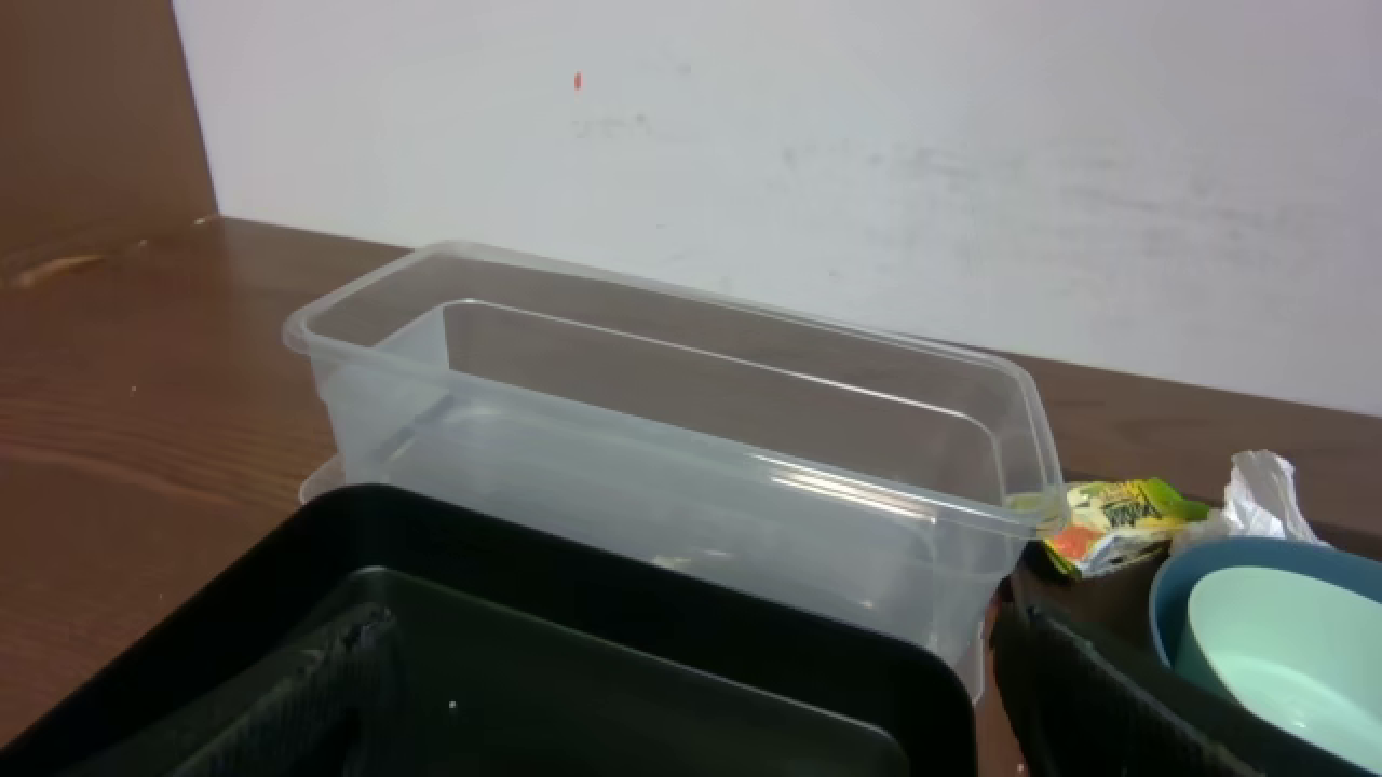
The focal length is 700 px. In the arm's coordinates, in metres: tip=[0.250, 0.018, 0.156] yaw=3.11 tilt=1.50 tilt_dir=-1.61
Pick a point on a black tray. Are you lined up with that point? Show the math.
Black tray: at (577, 661)
Going straight down, the gripper lands: below the picture
Gap right in the picture ≈ -0.024 m
Gap up in the picture ≈ 0.125 m
Picture right, in the arm's axes = (cos(yaw), sin(yaw)) = (cos(3.11), sin(3.11)) = (-1.000, 0.032)
Picture up, in the arm's axes = (-sin(yaw), cos(yaw)) = (-0.032, -1.000)
Move = gap right × picture right + gap up × picture up = -0.024 × (-1.000, 0.032) + 0.125 × (-0.032, -1.000) = (0.020, -0.126) m
New position = tip + move = (0.250, 0.018) + (0.020, -0.126) = (0.270, -0.108) m
Length of the move = √(0.020² + (-0.126)²) = 0.128 m
Lined up (within 0.02 m)? 0.128 ≥ 0.02, so no
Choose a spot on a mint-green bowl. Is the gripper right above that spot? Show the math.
Mint-green bowl: at (1283, 635)
Going straight down, the gripper lands: below the picture
Gap right in the picture ≈ 0.280 m
Gap up in the picture ≈ 0.144 m
Picture right, in the arm's axes = (cos(yaw), sin(yaw)) = (cos(3.11), sin(3.11)) = (-1.000, 0.032)
Picture up, in the arm's axes = (-sin(yaw), cos(yaw)) = (-0.032, -1.000)
Move = gap right × picture right + gap up × picture up = 0.280 × (-1.000, 0.032) + 0.144 × (-0.032, -1.000) = (-0.285, -0.135) m
New position = tip + move = (0.250, 0.018) + (-0.285, -0.135) = (-0.035, -0.117) m
Length of the move = √((-0.285)² + (-0.135)²) = 0.315 m
Lined up (within 0.02 m)? 0.315 ≥ 0.02, so no
